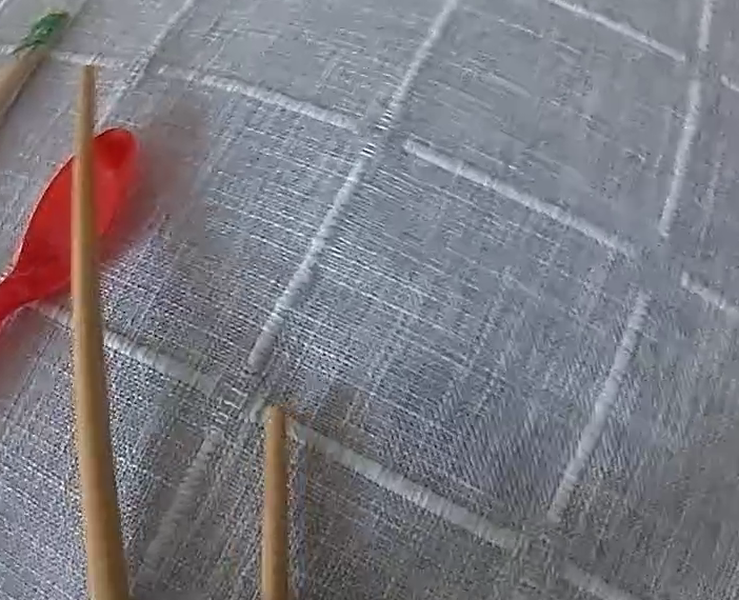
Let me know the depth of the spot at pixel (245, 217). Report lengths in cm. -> That's 14.7 cm.
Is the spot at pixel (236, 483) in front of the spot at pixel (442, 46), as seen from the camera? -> Yes.
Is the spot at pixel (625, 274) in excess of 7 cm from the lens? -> Yes.
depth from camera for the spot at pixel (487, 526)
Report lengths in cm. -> Roughly 12.2 cm from the viewpoint.
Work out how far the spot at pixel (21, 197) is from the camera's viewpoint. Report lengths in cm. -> Maybe 15.2 cm.
